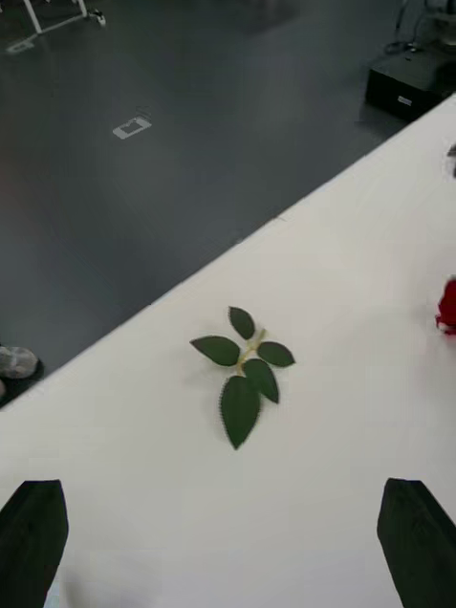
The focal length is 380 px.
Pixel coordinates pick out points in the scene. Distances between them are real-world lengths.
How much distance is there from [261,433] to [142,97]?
2.70 metres

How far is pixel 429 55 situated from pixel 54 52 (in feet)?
9.37

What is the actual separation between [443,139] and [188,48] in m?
2.95

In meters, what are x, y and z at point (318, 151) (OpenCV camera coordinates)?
(0.485, -0.817, 2.004)

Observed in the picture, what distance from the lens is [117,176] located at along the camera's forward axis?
79.06 inches

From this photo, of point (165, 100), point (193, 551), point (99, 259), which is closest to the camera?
point (193, 551)

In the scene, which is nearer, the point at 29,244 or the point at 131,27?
the point at 29,244

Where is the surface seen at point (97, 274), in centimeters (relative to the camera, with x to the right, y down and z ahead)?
(-56.0, -12.5, 159.9)

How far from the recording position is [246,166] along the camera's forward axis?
197.3 centimetres

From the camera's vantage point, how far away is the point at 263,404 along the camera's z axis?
0.41m

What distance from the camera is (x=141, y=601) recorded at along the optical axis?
0.32m

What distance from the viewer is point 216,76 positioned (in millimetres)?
2619

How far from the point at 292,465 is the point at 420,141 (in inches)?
24.42

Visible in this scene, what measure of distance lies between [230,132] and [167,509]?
2.19 metres

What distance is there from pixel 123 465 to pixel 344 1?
4234 mm

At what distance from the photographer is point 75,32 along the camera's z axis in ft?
10.88

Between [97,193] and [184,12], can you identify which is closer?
[97,193]

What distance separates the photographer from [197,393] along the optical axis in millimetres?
425

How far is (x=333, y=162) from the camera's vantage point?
1.94 m

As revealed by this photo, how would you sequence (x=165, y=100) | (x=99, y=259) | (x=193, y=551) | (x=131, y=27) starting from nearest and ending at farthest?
(x=193, y=551) → (x=99, y=259) → (x=165, y=100) → (x=131, y=27)

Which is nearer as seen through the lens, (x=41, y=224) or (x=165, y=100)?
(x=41, y=224)

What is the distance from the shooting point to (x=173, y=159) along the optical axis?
6.758 feet

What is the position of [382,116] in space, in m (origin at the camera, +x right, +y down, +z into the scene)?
(0.892, -1.085, 2.151)
